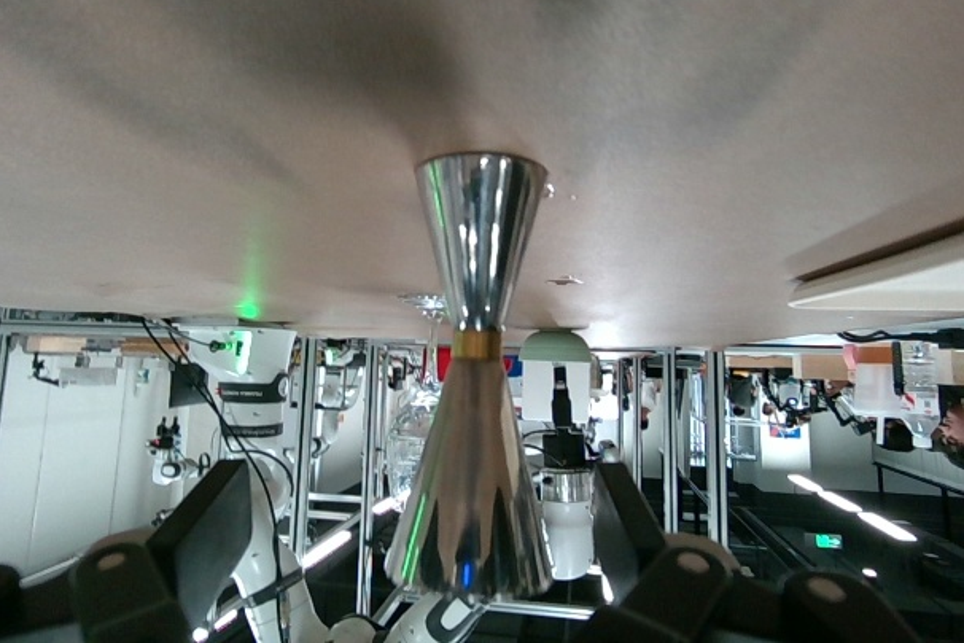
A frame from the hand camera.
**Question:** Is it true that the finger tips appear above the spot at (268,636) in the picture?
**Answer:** Yes

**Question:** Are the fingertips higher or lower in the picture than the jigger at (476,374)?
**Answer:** Lower

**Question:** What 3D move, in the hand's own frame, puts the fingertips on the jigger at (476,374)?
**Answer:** Right: 15 mm, up: 31 mm, forward: 14 mm

